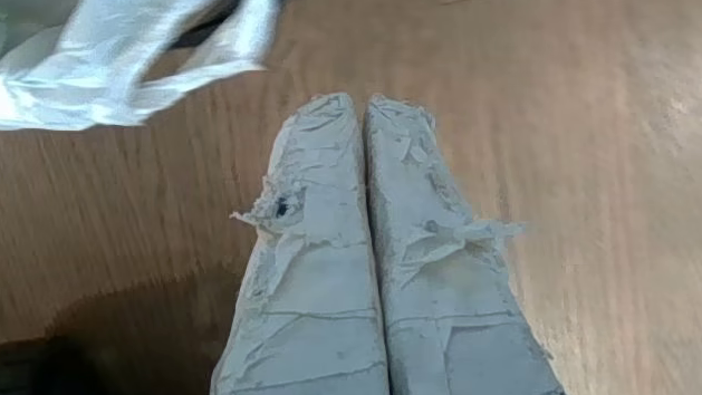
What's the camera depth reading for the surface at column 517, row 202 (centimeters)? Answer: Somewhere near 56.4 centimeters.
Depth reading at the brown wood-plank floor seen at column 694, row 201 (centimeters)? Answer: Somewhere near 56.5 centimeters.
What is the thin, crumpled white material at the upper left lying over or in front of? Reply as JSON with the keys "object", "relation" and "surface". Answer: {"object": "thin crumpled white material", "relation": "on or above", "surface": "brown wood-look surface"}
Depth of the surface at column 551, row 258 from the viewer (centimeters)? Answer: 57.8 centimeters, roughly.
How far is the brown wood-plank floor seen at column 694, row 201 located from the surface at column 242, row 234 (centimeters)? Answer: It's about 34.9 centimeters.
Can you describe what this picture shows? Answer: Two gripper fingers wrapped in worn, torn whitish tape point over a brown wood-look surface, with a thin, crumpled white material at the upper left and a dark shadow at the lower left.
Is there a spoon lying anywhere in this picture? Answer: No, there isn't one.
